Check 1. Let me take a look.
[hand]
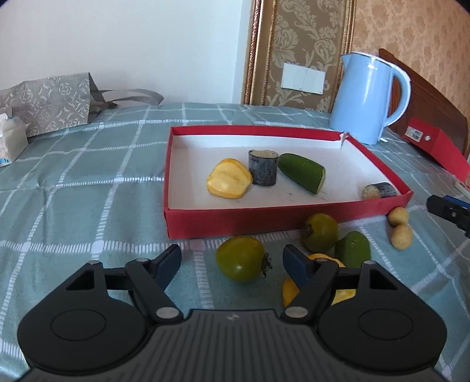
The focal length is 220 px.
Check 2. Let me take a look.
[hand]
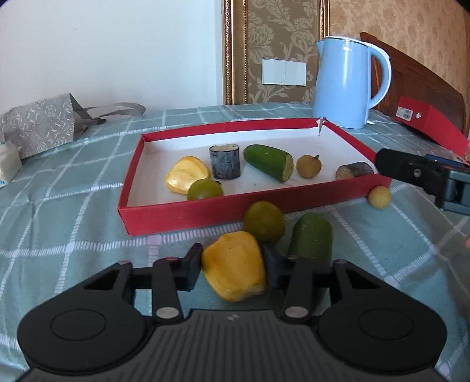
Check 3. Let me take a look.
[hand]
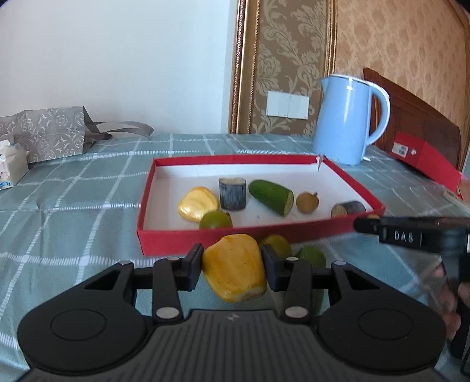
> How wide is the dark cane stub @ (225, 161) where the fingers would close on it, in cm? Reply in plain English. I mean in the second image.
Approximately 3.4 centimetres.
